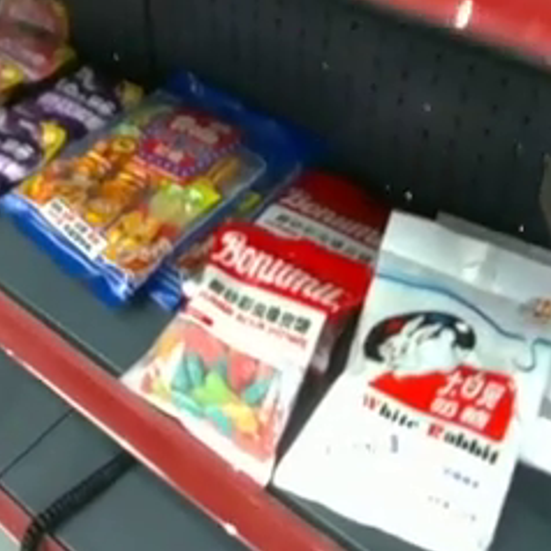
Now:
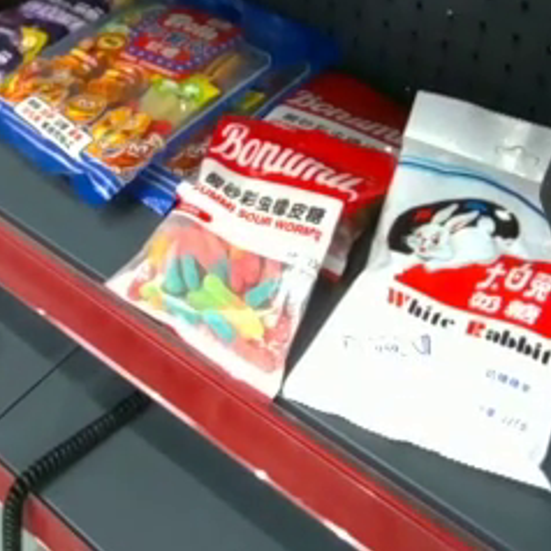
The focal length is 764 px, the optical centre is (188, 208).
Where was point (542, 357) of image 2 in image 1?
[490, 458]
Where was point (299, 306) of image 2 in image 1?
[287, 404]
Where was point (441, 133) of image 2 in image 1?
[412, 248]
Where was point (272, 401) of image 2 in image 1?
[263, 488]
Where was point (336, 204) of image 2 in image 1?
[320, 316]
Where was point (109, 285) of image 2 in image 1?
[124, 380]
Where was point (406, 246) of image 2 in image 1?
[378, 354]
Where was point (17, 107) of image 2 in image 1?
[41, 209]
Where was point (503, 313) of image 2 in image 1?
[459, 418]
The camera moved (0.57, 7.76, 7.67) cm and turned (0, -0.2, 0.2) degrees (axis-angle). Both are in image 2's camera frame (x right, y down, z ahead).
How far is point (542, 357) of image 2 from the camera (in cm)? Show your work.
Same point in image 1: (490, 458)
Lens distortion: small
Without the rotation = (490, 458) rotated by (0, 0.2, -0.2) degrees = (494, 457)
Shift in y = 457 - 357 = 100 px
Pixels from centre = 457 - 208 = 249 px
Depth = (focal length · move down - pixels from centre · move ahead) / shift = (764 · 7.76 - 249 · 7.67) / 100 = (5928.64 - 1909.83) / 100 = 4018.81 / 100 = 40.2 cm
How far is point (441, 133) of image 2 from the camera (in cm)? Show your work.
Same point in image 1: (412, 248)
Lens distortion: small
Without the rotation = (412, 248) rotated by (0, 0.2, -0.2) degrees = (415, 247)
Shift in y = 247 - 133 = 114 px
Pixels from centre = 247 - 208 = 39 px
Depth = (focal length · move down - pixels from centre · move ahead) / shift = (764 · 7.76 - 39 · 7.67) / 114 = (5928.64 - 299.13) / 114 = 5629.51 / 114 = 49.4 cm
